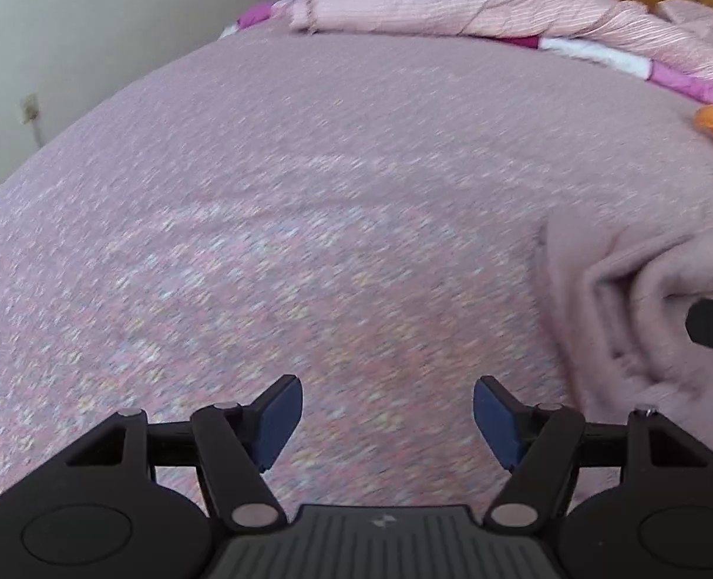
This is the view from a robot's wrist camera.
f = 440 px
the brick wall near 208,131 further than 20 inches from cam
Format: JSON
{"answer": null}
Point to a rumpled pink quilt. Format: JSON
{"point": [493, 3]}
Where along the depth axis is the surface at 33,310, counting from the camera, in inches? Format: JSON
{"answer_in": 11.4}
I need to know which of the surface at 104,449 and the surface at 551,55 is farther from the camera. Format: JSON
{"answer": "surface at 551,55"}
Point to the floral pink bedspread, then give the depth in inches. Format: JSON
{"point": [299, 243], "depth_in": 13.4}
